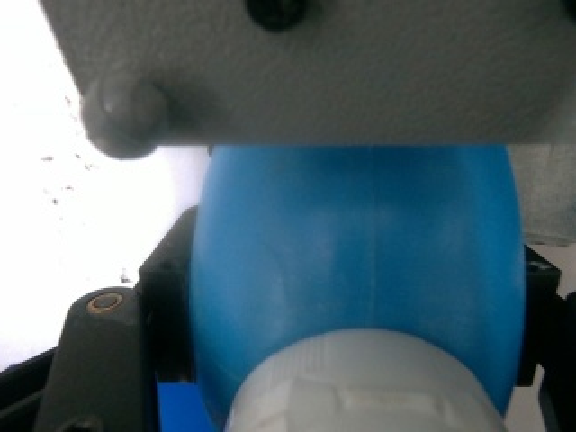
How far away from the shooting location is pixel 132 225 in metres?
0.29

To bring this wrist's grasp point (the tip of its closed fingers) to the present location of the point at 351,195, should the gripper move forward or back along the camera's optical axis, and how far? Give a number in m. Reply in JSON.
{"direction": "back", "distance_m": 0.049}

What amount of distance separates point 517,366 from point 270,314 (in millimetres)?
46

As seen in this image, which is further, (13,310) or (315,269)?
(13,310)

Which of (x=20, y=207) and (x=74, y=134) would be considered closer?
(x=74, y=134)

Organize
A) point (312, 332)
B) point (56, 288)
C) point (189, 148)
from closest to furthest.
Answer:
point (312, 332)
point (189, 148)
point (56, 288)

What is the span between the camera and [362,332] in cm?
6.2

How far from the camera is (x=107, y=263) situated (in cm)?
30.0

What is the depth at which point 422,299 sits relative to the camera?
0.208 feet

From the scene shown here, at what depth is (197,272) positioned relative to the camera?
7.4 centimetres

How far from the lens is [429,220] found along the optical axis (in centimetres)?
6.5

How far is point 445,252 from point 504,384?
1.03 inches

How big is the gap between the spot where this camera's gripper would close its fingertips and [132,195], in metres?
0.20

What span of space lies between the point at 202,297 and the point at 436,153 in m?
0.05

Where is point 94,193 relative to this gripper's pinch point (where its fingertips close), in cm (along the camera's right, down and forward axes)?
(-14.9, -2.4, 16.7)

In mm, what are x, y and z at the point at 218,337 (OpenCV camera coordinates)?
(-12, 21, 69)

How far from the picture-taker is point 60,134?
0.27 metres

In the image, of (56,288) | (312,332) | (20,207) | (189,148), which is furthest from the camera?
(56,288)

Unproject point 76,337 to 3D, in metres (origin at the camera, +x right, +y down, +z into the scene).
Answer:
(-0.035, 0.020, 0.065)

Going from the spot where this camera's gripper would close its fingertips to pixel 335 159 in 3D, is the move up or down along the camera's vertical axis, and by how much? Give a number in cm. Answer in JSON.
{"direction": "up", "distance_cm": 1.7}

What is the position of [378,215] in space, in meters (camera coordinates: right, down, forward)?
(0.015, 0.000, 0.064)

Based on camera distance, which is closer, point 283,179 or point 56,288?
point 283,179

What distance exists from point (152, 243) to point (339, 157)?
252 millimetres

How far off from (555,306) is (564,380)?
0.01m

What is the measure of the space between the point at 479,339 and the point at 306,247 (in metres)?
0.03

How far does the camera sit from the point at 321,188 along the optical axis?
65 mm

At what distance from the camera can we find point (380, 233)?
0.06 metres
